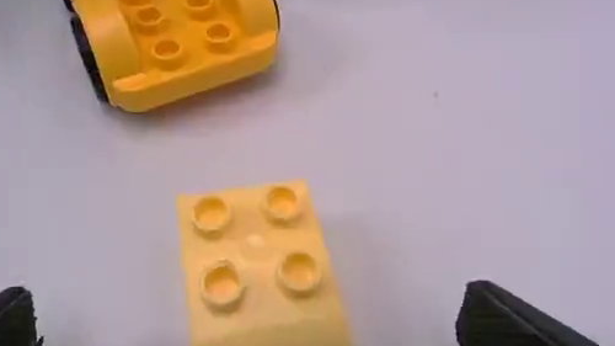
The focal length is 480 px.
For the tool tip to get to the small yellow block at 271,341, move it 0.4 cm to the right, 0.6 cm down and 0.2 cm back.
